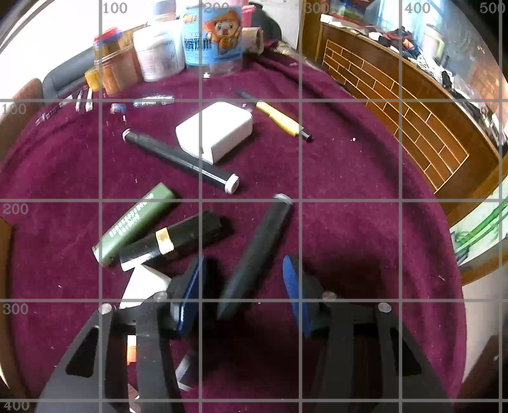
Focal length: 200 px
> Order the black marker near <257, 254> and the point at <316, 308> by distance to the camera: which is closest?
The point at <316, 308>
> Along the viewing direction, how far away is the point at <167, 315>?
68 millimeters
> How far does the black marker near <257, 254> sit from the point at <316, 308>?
59 millimeters
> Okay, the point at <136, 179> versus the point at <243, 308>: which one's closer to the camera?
The point at <243, 308>
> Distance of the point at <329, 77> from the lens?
244 millimeters
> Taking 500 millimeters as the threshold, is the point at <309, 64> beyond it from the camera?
No
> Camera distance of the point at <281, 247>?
130 millimeters
